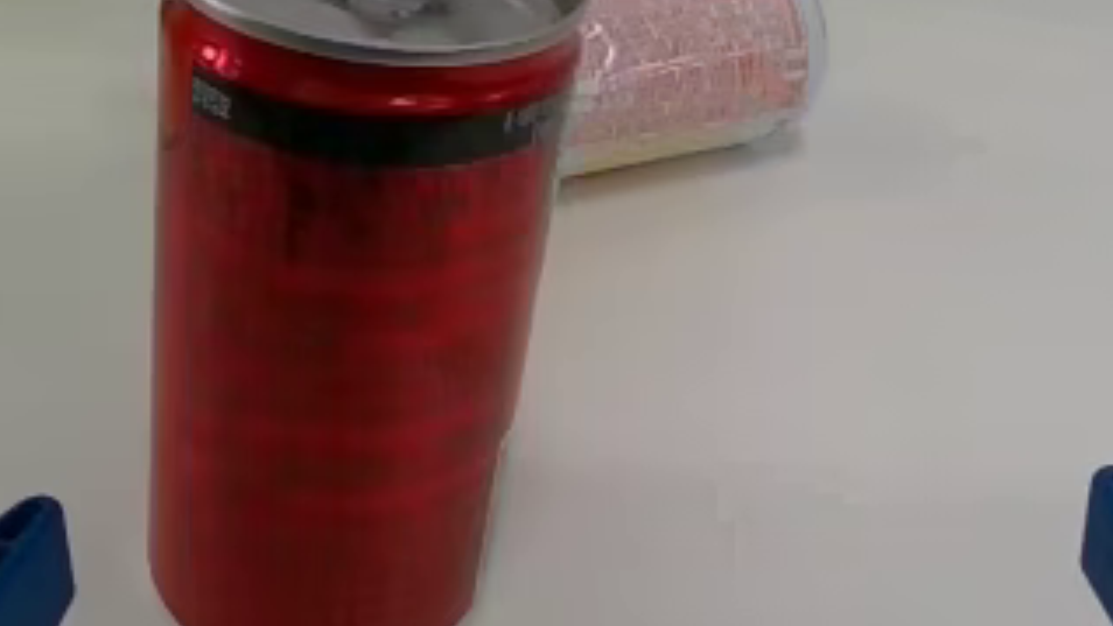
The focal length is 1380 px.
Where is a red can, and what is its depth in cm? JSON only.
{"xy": [355, 278], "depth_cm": 16.0}
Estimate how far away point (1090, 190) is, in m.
0.386
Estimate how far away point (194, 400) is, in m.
0.176
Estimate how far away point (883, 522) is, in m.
0.251
